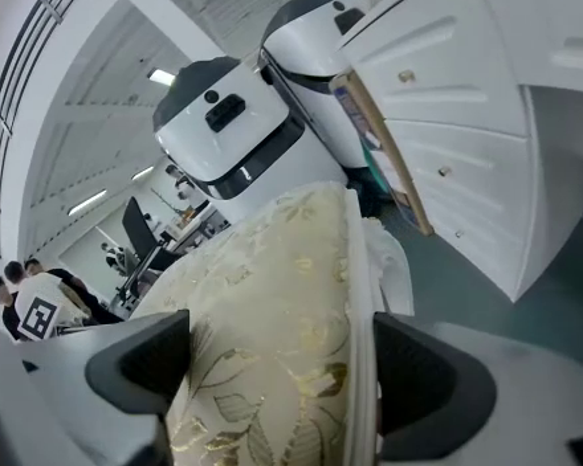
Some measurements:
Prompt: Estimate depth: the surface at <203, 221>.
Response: Estimated at 1.83 metres.

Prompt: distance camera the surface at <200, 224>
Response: The depth is 1.84 metres.

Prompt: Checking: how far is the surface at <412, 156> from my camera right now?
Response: Somewhere near 0.50 metres.

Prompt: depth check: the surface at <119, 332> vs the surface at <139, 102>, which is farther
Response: I'd go with the surface at <139, 102>.

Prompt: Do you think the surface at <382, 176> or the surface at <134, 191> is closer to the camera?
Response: Closer: the surface at <382, 176>

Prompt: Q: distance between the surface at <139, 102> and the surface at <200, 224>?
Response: Around 3.27 metres, point to point.

